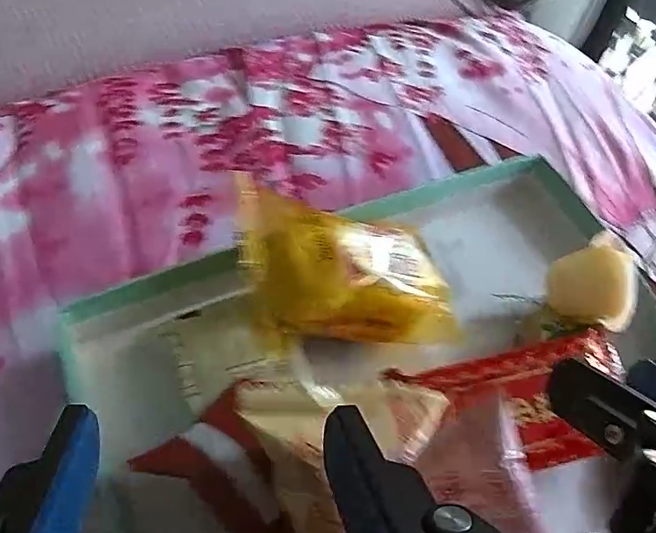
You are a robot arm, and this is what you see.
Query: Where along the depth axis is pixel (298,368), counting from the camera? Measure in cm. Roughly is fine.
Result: Estimated at 21 centimeters.
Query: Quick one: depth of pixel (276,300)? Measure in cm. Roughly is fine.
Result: Approximately 19 centimeters.
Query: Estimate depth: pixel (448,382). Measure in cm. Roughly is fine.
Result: Pixel (448,382) sits about 22 centimeters away.
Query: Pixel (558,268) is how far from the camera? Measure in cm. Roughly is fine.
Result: I'd say 25 centimeters.
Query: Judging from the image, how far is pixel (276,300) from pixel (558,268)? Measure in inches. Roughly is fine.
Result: Approximately 6 inches.
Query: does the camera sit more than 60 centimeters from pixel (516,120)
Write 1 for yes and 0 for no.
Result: 0
